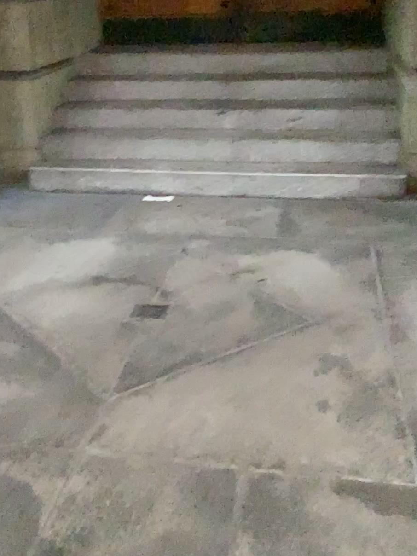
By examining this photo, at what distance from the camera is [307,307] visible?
323 cm

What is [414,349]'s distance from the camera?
288 centimetres

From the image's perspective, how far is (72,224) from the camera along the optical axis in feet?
14.0

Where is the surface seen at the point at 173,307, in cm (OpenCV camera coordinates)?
(-16, 13, 324)

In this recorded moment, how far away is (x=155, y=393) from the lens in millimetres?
2592

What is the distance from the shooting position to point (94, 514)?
2.03 m

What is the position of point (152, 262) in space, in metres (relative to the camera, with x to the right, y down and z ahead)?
(-0.28, -0.08, 3.72)

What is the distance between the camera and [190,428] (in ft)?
7.88

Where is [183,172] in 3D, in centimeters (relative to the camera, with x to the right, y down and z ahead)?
(-17, -70, 486)

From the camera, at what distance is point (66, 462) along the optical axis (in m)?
2.24

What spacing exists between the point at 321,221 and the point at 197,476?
2.38 metres

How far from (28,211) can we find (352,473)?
2917mm

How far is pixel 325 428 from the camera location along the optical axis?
7.87 feet

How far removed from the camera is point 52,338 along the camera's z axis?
2972 mm
